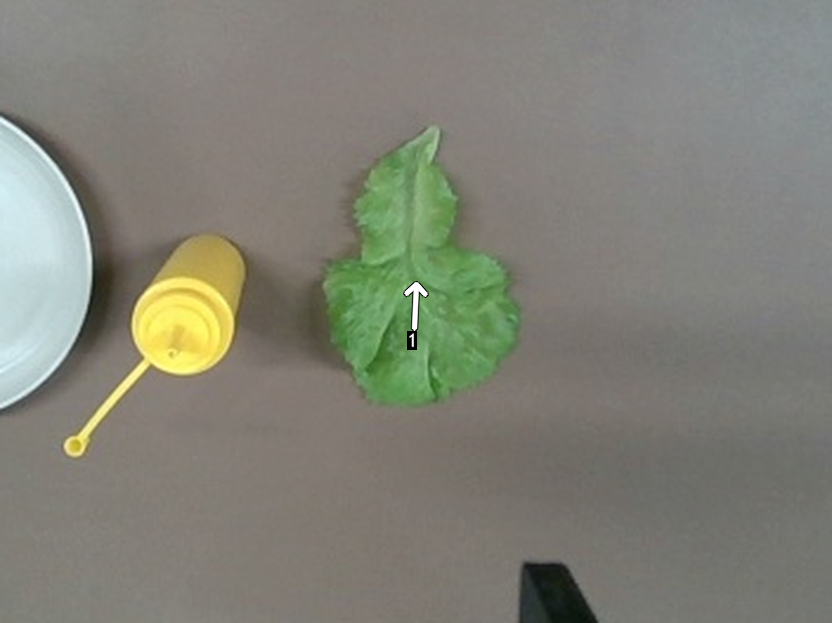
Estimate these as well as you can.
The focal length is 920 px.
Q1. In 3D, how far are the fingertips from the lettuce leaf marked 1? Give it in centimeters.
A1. 39.9 centimetres

